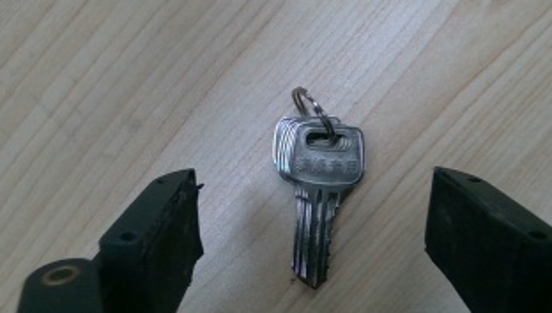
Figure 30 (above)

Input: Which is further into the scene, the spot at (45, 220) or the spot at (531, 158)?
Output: The spot at (45, 220).
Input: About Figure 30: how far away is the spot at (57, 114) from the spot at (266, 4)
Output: 9.1 cm.
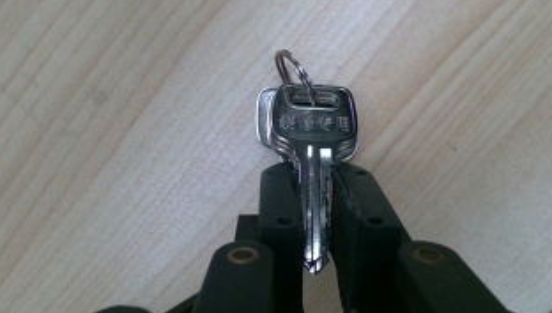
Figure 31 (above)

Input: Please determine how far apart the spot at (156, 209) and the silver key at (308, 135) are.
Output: 6.2 cm.
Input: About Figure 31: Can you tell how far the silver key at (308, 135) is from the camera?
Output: 9.7 cm.
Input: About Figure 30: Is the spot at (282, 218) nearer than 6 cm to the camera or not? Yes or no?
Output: No.
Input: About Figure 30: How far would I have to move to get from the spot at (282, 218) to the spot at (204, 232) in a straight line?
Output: 2.8 cm.
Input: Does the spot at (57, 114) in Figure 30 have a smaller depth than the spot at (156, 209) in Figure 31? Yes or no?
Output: No.
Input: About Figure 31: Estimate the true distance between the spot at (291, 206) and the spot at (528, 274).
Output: 8.6 cm.
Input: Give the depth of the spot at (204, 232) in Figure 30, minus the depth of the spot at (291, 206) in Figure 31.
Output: 5.2 cm.
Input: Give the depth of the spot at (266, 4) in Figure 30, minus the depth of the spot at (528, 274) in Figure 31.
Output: 2.5 cm.
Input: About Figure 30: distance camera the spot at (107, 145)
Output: 14.5 cm.
